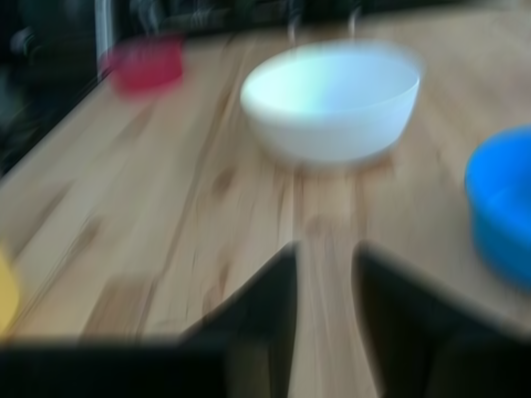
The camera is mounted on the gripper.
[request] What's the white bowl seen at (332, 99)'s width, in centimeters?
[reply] 13.9 cm.
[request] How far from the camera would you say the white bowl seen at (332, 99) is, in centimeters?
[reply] 39.8 cm.
